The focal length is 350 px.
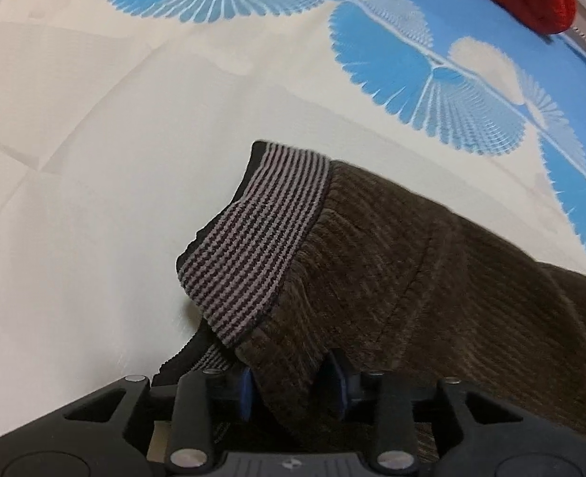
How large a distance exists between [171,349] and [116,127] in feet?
0.54

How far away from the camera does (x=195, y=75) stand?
266 millimetres

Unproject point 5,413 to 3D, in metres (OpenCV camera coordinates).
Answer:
(-0.177, 0.101, 0.142)

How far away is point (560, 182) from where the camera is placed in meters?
0.34

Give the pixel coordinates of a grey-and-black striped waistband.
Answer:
[256, 234]

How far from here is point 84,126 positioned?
8.94 inches

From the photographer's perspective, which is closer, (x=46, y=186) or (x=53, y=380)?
(x=53, y=380)

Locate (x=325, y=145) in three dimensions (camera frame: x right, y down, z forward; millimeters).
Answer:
(25, -72, 266)

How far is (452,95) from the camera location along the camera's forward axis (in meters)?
0.34

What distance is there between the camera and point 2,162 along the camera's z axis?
0.20 metres

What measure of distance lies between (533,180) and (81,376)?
1.460 ft

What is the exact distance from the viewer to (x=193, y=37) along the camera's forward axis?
0.29 m

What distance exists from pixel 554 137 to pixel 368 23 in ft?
0.98

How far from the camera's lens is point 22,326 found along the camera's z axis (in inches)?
6.52

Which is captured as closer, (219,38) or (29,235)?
(29,235)

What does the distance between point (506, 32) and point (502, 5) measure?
16.4 cm

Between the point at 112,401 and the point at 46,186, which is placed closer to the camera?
the point at 112,401

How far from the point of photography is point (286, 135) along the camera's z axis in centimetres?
26.0
